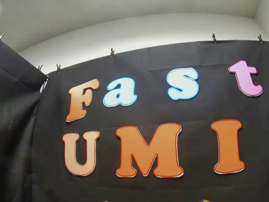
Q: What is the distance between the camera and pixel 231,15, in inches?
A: 77.8 inches.
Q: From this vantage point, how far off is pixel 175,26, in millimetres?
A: 1876 millimetres.
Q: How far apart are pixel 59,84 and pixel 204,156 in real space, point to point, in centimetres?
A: 130.1 centimetres.
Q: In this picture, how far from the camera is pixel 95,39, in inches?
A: 80.2 inches.
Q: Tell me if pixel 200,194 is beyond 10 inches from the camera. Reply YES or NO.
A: YES.
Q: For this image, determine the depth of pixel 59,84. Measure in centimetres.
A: 142.5 centimetres.
